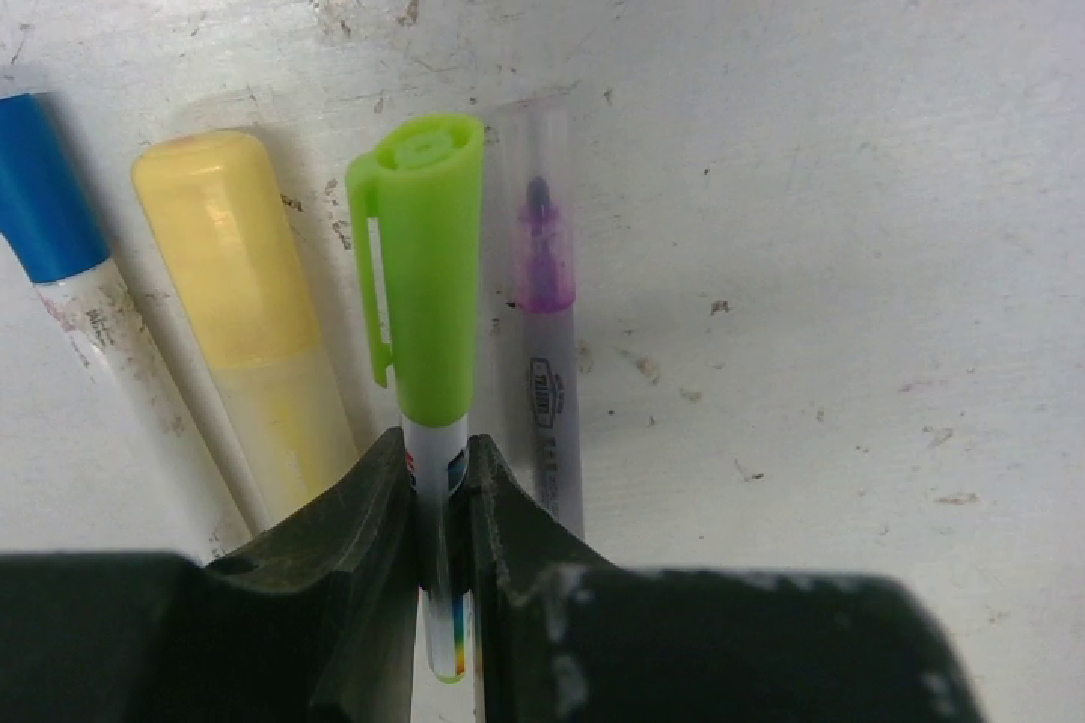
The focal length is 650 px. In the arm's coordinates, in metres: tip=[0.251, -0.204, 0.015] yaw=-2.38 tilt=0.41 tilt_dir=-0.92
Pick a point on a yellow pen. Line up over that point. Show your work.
Yellow pen: at (234, 288)
Spot straight below the gripper: (442, 443)
Offset right in the picture ≈ -0.038 m
Offset up in the picture ≈ 0.043 m
Picture right, in the arm's axes = (cos(yaw), sin(yaw)) = (cos(-2.38), sin(-2.38)) = (-0.724, -0.690)
Picture up, in the arm's axes = (-sin(yaw), cos(yaw)) = (0.690, -0.724)
Move = offset right × picture right + offset up × picture up = -0.038 × (-0.724, -0.690) + 0.043 × (0.690, -0.724) = (0.057, -0.005) m
Target = tip + move = (0.251, -0.204) + (0.057, -0.005) = (0.308, -0.209) m
Length of the move = √(0.057² + (-0.005)²) = 0.057 m
Already lined up (within 0.02 m)? 0.057 ≥ 0.02, so no
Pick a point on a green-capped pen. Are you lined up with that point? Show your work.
Green-capped pen: at (425, 271)
Spot straight below the gripper: (442, 443)
Offset right in the picture ≈ -0.001 m
Offset up in the picture ≈ 0.059 m
Picture right, in the arm's axes = (cos(yaw), sin(yaw)) = (cos(-2.38), sin(-2.38)) = (-0.724, -0.690)
Picture up, in the arm's axes = (-sin(yaw), cos(yaw)) = (0.690, -0.724)
Move = offset right × picture right + offset up × picture up = -0.001 × (-0.724, -0.690) + 0.059 × (0.690, -0.724) = (0.041, -0.042) m
Target = tip + move = (0.251, -0.204) + (0.041, -0.042) = (0.292, -0.246) m
Length of the move = √(0.041² + (-0.042)²) = 0.059 m
Lined up (within 0.02 m)? 0.059 ≥ 0.02, so no
